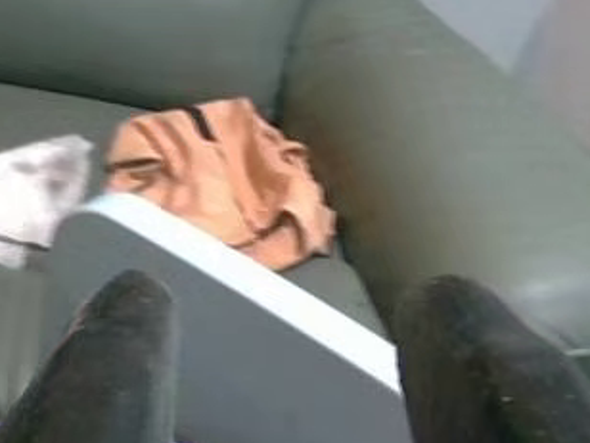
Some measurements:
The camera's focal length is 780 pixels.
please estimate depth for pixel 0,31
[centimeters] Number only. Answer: 85.9
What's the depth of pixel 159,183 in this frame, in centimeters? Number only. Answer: 77.5
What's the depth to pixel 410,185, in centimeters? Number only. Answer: 77.7
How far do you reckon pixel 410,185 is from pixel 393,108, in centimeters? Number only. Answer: 10.5
